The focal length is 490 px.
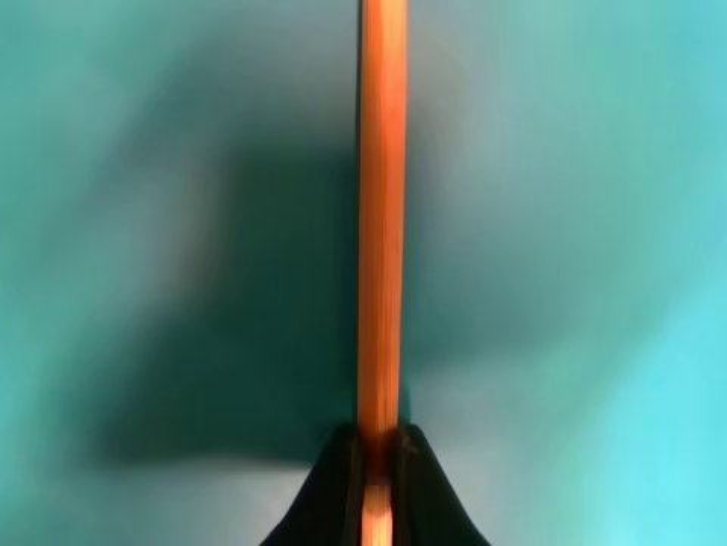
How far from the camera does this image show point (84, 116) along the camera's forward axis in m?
0.09

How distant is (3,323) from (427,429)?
8.3cm

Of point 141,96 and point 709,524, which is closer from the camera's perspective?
point 141,96

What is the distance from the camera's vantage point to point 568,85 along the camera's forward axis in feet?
0.30

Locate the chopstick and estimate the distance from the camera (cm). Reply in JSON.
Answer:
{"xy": [379, 213], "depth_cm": 8.7}

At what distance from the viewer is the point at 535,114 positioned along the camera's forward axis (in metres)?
0.09

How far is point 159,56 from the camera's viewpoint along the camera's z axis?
8.5cm

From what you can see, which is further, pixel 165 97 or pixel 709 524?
pixel 709 524

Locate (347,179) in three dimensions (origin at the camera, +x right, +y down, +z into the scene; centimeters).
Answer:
(-0.3, -1.7, 9.1)

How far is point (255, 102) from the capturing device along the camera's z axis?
0.287ft

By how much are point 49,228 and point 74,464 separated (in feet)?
0.15

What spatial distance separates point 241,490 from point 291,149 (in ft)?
0.23

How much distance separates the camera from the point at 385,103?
0.279 feet

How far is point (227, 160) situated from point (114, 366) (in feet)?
0.15

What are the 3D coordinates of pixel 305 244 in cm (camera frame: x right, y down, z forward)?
(-1.1, -0.5, 9.2)

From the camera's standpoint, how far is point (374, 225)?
8.8 centimetres

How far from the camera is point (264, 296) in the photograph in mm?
94
